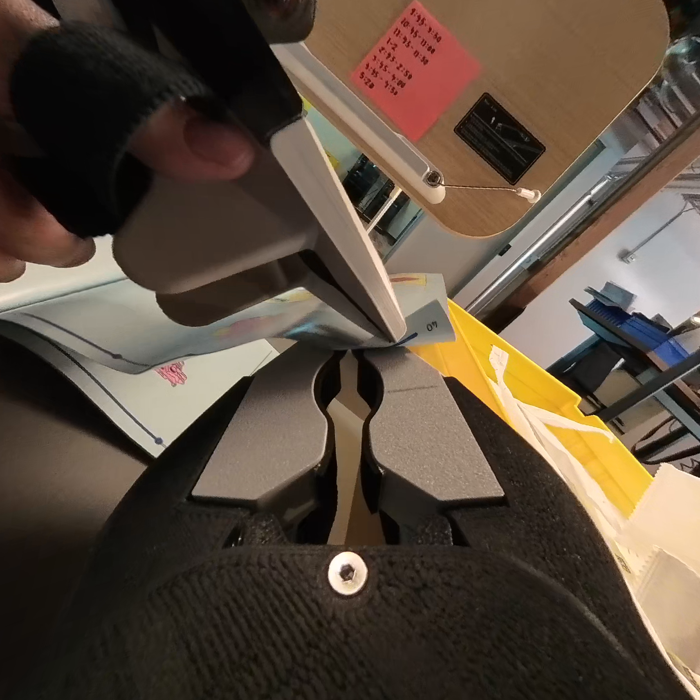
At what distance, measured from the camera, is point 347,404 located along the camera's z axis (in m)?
0.268

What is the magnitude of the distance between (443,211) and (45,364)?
284 mm

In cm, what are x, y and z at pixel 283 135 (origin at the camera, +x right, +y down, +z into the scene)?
(-1.5, -5.0, 7.5)

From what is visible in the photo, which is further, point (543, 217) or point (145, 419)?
point (543, 217)

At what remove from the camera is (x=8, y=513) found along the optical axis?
10.3cm

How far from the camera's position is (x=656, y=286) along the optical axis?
4.340m

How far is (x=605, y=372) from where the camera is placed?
8.195 ft

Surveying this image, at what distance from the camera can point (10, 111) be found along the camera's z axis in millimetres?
71

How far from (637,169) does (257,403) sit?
126.89 inches

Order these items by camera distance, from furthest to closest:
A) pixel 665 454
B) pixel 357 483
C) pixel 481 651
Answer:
pixel 665 454 → pixel 357 483 → pixel 481 651

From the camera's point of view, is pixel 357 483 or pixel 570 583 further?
pixel 357 483

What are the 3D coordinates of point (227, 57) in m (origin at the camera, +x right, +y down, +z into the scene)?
(-0.027, -0.064, 0.071)

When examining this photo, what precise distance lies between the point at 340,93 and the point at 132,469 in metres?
0.291

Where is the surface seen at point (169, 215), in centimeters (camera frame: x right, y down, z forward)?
(-4.3, -3.2, 7.8)

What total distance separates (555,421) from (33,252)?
1.216 ft

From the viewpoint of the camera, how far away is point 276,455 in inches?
2.90

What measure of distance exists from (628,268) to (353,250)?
18.338 ft

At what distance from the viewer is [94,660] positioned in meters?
0.043

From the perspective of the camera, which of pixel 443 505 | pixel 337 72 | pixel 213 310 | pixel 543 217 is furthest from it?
pixel 543 217

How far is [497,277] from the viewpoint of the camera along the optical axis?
389.8cm

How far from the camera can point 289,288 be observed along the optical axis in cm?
10.8

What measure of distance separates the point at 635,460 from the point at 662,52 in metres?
0.335
